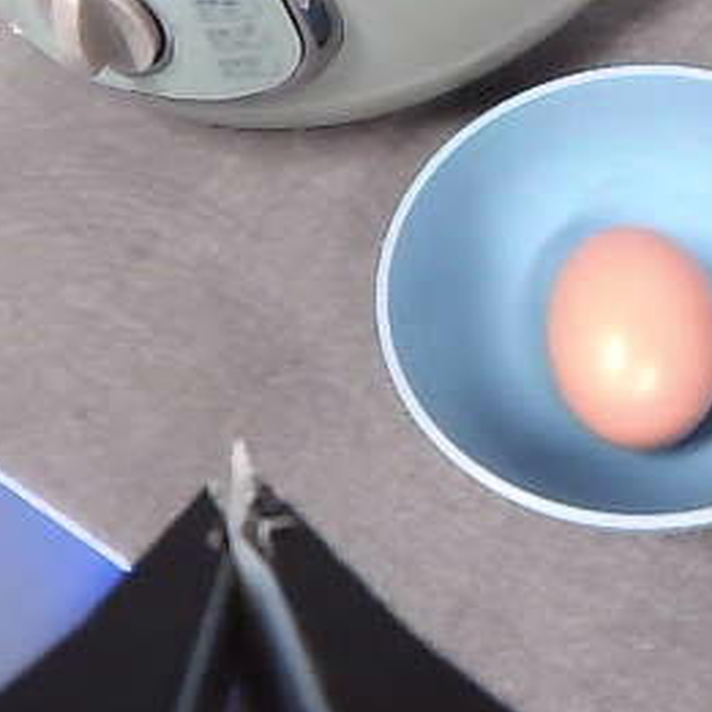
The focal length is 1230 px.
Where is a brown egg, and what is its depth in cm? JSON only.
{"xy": [639, 334], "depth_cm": 30.3}
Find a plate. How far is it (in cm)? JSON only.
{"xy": [492, 364], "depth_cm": 33.4}
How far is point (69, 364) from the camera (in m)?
0.394
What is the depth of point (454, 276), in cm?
33.2
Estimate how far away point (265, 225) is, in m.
0.396
